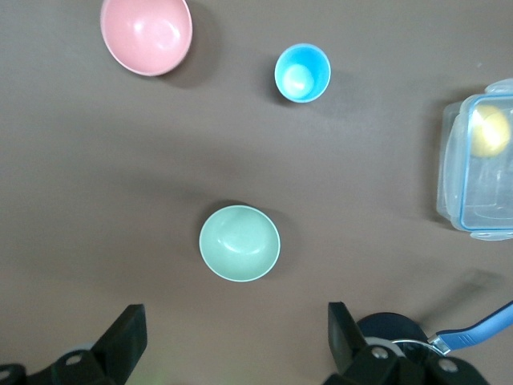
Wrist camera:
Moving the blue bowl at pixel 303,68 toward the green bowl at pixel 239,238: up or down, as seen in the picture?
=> Down.
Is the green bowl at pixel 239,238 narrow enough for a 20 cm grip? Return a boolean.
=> True
